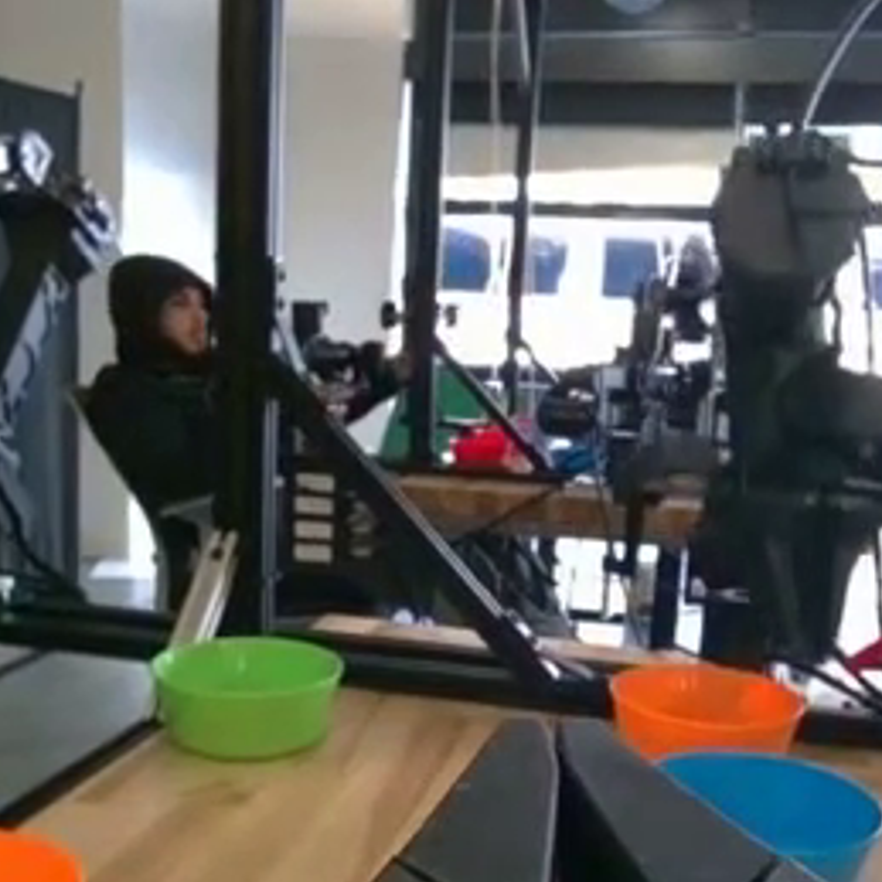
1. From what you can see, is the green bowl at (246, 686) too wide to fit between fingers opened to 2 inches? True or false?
True.
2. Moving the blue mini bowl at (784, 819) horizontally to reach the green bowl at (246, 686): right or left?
Left.
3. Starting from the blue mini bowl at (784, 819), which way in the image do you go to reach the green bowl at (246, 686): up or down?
Up.
